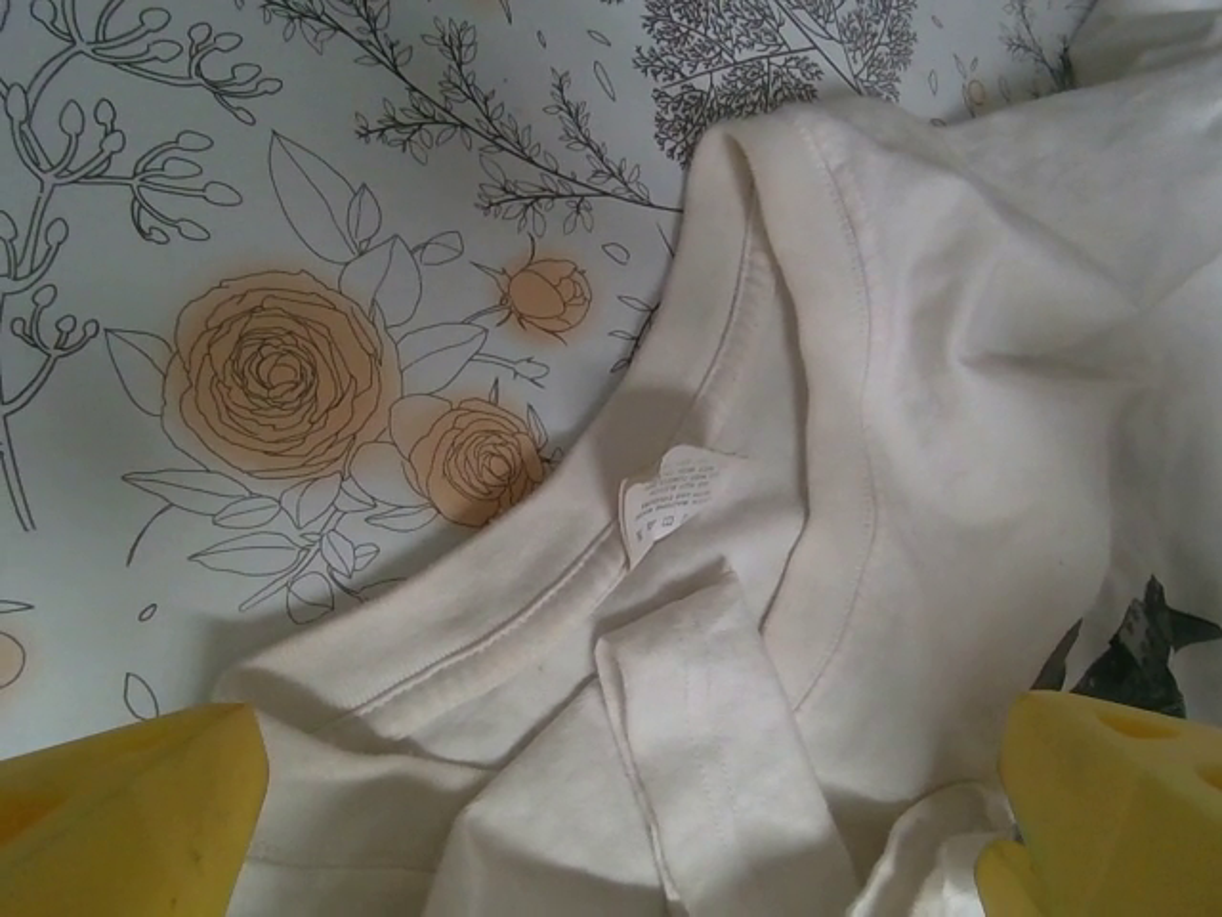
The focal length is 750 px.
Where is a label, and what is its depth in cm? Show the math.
Position in the image: (669, 501)
Opposite edges: (621, 530), (714, 451)
Apparent size = √((714 − 621)² + (530 − 451)²) = 122 px
Physical size ≈ 2.9 cm
Depth = focal length × physical size ÷ apparent size = 750 × 2.9 ÷ 122 = 17.8 cm
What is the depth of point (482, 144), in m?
0.15
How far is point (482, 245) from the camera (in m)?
0.15
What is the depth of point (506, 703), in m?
0.16
